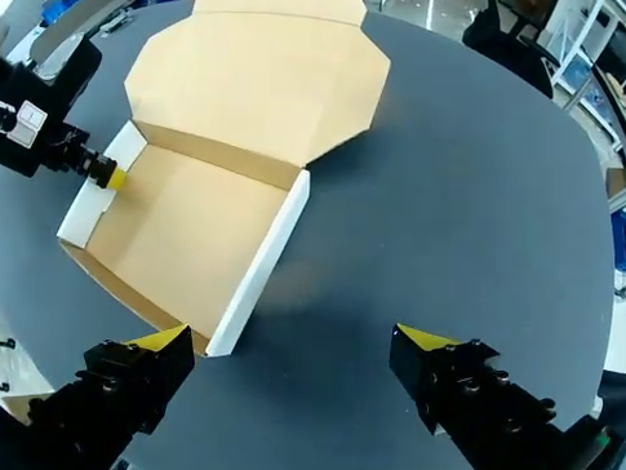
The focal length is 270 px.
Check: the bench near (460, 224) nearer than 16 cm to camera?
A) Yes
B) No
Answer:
B) No
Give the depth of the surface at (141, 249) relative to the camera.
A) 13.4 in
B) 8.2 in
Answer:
B) 8.2 in
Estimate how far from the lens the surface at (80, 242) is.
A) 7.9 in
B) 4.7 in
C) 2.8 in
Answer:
A) 7.9 in
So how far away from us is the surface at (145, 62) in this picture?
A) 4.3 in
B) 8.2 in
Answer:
B) 8.2 in
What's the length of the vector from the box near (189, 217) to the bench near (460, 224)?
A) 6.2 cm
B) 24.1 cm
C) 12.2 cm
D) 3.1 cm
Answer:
B) 24.1 cm
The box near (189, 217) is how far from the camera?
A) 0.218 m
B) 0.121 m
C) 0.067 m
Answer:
A) 0.218 m
